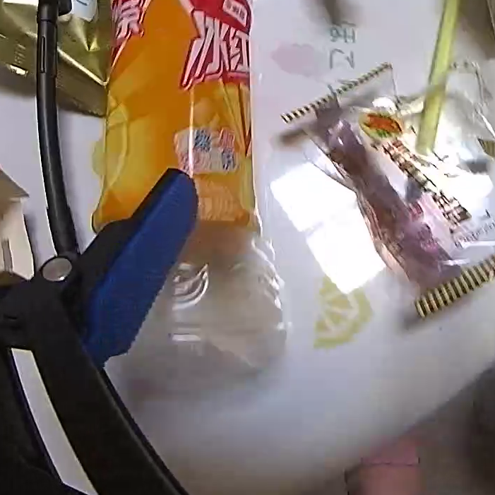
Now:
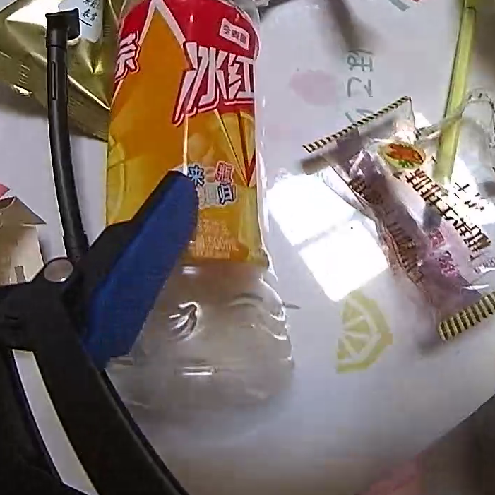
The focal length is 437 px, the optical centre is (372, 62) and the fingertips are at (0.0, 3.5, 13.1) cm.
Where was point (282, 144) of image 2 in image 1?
[267, 115]
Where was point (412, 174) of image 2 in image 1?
[390, 144]
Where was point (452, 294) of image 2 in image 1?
[432, 269]
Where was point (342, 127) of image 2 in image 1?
[321, 96]
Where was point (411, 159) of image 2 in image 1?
[389, 128]
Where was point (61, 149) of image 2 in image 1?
[50, 122]
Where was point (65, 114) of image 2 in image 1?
[53, 90]
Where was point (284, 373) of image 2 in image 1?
[275, 341]
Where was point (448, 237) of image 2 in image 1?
[427, 210]
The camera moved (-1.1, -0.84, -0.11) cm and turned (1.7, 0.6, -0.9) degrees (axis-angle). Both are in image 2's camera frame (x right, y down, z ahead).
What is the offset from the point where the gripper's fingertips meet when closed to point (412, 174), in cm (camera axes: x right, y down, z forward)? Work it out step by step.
Match in image 1: (390, 144)
Lens distortion: small
Corrected for the turn = (390, 144) rotated by (-1.7, -0.6, 0.9) degrees = (384, 158)
Parallax in x = 384 - 412 = -28 px
Pixels from centre = 384 - 372 = 12 px
Depth = (focal length × move right - pixels from centre × move ahead) / parallax = (437 × (-1.1) - 12 × (-0.11)) / (-28) = (-480.7 - (-1.32)) / (-28) = -479.38 / (-28) = 17.1 cm
Right of the camera = (x - centre x) × depth / focal length = (412 - 372) × 17.1 / 437 = 1.6 cm
Down from the camera = (y - centre y) × depth / focal length = (174 - 62) × 17.1 / 437 = 4.4 cm
From the fingertips = (right, down, depth) - fingertips = (1.6, 4.4, 17.1) - (0.0, 3.5, 13.1) = (1.6, 0.9, 4.0) cm
Between the fingers? no
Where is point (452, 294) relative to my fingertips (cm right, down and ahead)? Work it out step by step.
Match in image 1: (432, 269)
Lens distortion: too large to triangulate
Depth ≈ 14.7 cm
Right of the camera ≈ 3.0 cm
Down from the camera ≈ 8.8 cm
From the fingertips = (right, down, depth) - fingertips = (3.0, 8.8, 14.7) - (0.0, 3.5, 13.1) = (3.0, 5.3, 1.6) cm
Between the fingers? no
